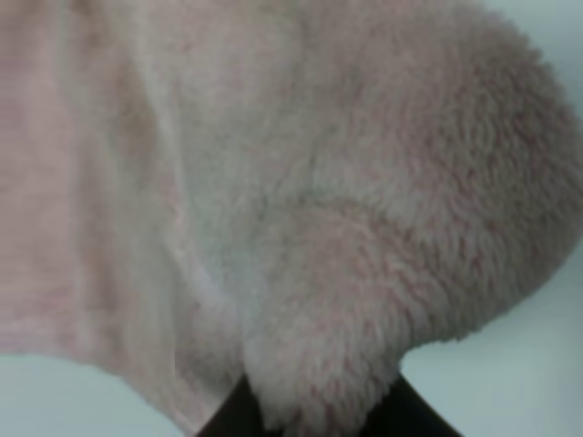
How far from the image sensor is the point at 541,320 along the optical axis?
0.973 feet

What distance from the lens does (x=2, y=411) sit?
10.43 inches

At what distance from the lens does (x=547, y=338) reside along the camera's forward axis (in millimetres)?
300

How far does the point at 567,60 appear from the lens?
0.281m

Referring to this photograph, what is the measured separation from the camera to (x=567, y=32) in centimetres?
27.6

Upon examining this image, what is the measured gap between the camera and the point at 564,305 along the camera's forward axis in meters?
0.298
